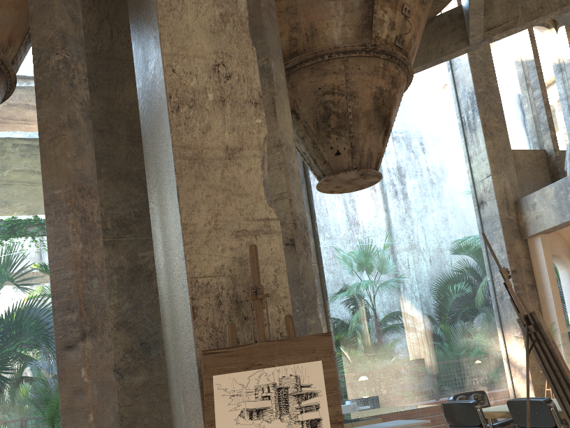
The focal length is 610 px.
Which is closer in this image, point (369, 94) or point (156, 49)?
point (156, 49)

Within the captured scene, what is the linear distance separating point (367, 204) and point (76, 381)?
48630mm

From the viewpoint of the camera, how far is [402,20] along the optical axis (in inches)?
293

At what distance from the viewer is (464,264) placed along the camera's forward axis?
173 ft

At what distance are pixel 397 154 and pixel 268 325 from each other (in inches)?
2093

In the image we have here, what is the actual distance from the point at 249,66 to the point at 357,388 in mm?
42866

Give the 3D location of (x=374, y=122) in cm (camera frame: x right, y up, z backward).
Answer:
(106, 107, -742)

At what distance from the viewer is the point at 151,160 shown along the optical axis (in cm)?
455

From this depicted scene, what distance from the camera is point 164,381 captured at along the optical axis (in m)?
7.02

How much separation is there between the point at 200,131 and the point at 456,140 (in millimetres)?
55852

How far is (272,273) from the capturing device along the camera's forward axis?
3749 millimetres

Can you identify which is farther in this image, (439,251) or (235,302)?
(439,251)

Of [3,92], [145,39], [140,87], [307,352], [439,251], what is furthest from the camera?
[439,251]

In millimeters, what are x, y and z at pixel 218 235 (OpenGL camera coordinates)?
(-402, -130, -3706)

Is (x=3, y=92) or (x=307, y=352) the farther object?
(x=3, y=92)

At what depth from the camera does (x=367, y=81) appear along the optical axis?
23.9ft

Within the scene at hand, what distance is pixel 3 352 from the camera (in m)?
37.2

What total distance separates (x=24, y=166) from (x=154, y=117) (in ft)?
139

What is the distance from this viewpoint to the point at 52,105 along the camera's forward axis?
517 centimetres

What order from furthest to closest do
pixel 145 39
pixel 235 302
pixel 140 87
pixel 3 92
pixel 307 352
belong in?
pixel 3 92 → pixel 140 87 → pixel 145 39 → pixel 235 302 → pixel 307 352

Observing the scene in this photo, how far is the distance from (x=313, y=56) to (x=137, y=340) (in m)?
3.80

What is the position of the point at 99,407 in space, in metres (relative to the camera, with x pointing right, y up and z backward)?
(-1.41, -1.47, -4.53)

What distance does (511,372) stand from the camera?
10.8m
